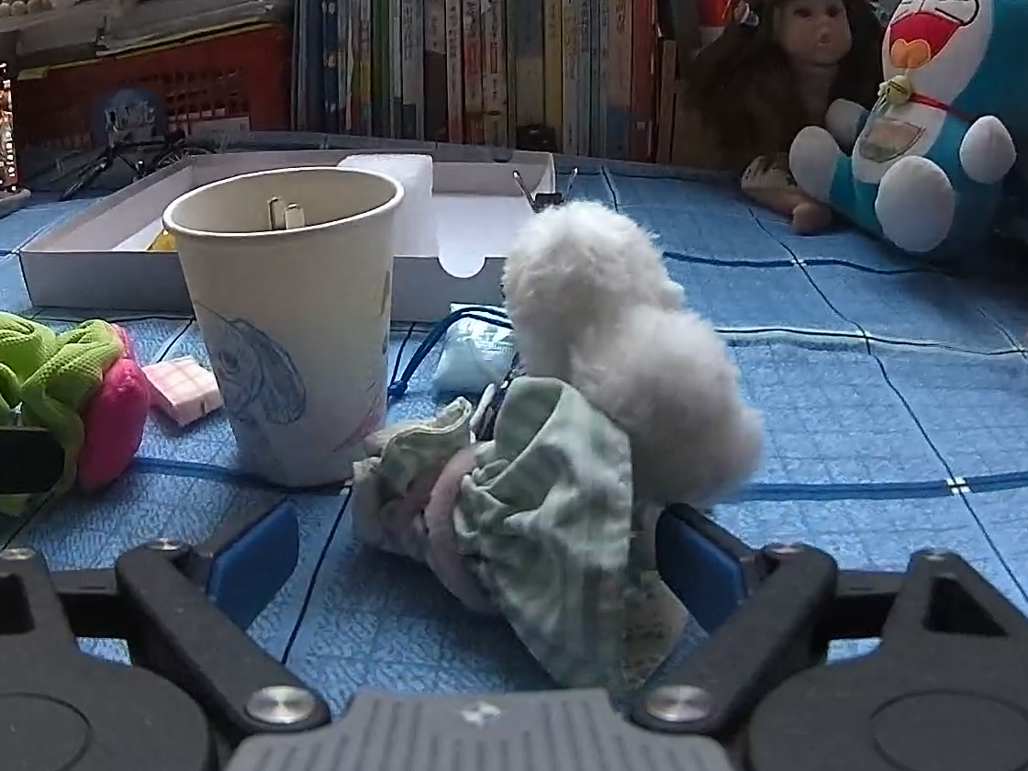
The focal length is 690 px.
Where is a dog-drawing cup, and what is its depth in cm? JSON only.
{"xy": [295, 319], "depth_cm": 18.5}
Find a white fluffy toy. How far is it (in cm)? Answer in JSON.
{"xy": [629, 347], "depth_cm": 15.0}
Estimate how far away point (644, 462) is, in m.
0.14
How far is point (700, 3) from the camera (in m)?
0.58
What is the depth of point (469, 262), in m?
0.38
